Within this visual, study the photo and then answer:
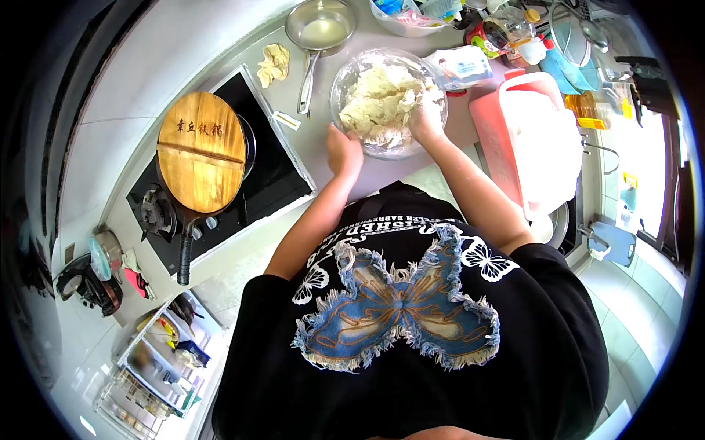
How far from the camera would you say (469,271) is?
0.178 metres

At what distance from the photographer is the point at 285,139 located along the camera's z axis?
0.582 meters

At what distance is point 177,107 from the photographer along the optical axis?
39.7 cm

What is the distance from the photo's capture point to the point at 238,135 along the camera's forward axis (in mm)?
424

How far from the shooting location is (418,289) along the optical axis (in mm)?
190

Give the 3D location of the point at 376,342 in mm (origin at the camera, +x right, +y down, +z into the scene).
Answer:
(23, 104, 166)

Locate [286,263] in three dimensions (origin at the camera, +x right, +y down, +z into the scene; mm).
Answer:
(-100, 74, 348)

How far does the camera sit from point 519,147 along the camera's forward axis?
0.386m

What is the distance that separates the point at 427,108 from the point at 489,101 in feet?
0.661

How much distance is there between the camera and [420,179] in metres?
1.432

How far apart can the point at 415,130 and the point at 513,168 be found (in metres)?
0.280

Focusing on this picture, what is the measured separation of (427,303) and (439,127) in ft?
1.040

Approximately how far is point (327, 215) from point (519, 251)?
30.3cm

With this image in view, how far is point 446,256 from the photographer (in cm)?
20.4

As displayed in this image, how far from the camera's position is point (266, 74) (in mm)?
488

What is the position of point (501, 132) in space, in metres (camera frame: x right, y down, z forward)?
(0.355, -0.198, 0.409)

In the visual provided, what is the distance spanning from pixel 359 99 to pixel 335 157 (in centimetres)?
15.9
